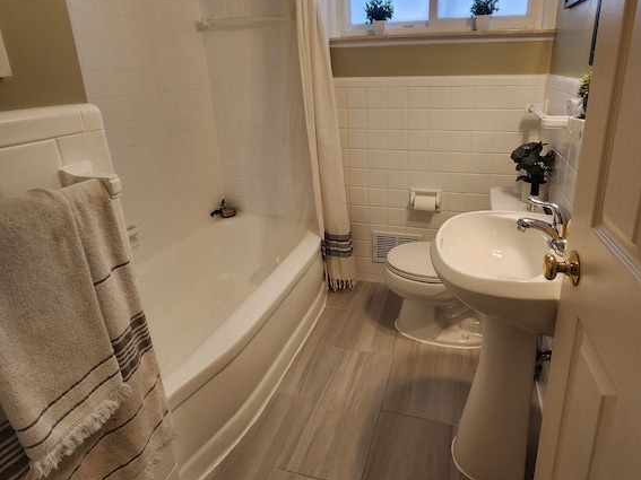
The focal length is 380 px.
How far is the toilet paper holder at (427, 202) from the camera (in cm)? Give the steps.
Edge pixels: (409, 201), (441, 201)
Actual size ≈ 17.7 cm
Size in pixels = 441 - 409 = 32 px
Distance = focal length * actual size / size in pixels = 380 * 17.7 / 32 = 210.2 cm
